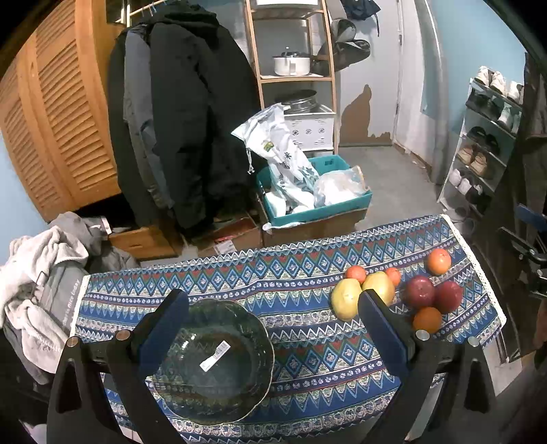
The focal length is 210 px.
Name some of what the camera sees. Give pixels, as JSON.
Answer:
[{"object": "glass bowl", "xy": [212, 362]}]

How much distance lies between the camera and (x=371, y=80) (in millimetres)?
1215

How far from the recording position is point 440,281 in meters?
0.38

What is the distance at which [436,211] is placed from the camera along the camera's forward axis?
3.346 ft

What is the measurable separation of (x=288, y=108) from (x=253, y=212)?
0.48m

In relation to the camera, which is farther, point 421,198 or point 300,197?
point 421,198

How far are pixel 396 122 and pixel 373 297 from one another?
6.656ft

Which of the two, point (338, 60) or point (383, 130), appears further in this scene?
point (383, 130)

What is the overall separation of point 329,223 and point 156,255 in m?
0.81

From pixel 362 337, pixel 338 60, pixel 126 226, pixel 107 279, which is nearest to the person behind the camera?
pixel 362 337

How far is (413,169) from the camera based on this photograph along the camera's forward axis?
1353 mm

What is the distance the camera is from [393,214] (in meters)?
1.04

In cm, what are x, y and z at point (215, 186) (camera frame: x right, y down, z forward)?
(-19.3, -15.2, 69.3)

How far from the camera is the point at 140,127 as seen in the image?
0.44 metres

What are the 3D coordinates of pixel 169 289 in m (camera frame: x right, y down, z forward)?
(-0.241, 0.140, 0.437)

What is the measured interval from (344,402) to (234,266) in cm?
36.5

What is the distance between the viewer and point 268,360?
10.89 inches

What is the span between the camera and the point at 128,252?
0.86 meters
